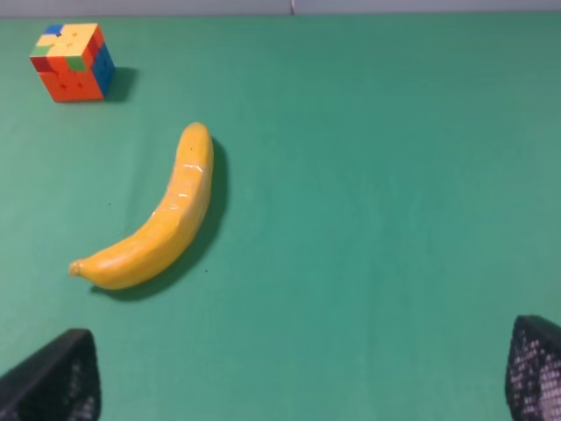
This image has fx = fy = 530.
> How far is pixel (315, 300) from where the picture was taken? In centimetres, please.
40.8 centimetres.
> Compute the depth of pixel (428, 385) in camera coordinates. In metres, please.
0.361 metres.
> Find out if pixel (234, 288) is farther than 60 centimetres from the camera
No.
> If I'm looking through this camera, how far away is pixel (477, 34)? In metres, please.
0.622 metres.
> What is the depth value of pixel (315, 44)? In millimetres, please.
628 millimetres.
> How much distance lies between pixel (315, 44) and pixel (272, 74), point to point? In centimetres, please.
7.4 centimetres.
